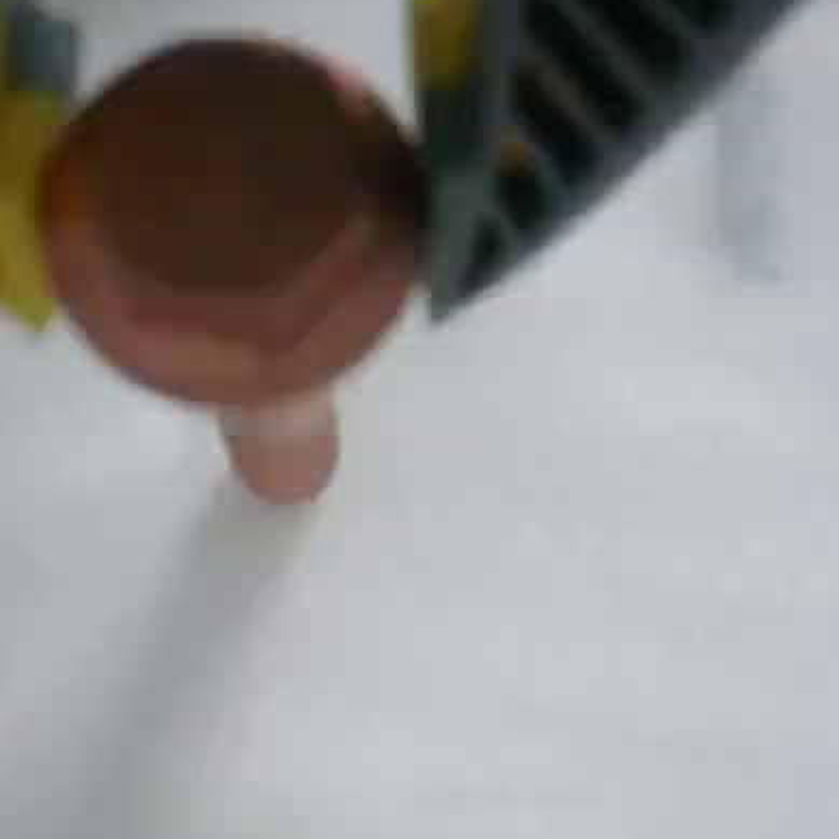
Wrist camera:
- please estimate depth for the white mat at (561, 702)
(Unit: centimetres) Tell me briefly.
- Maybe 20 cm.
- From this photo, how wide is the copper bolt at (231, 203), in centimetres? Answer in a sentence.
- That'd be about 3 cm.
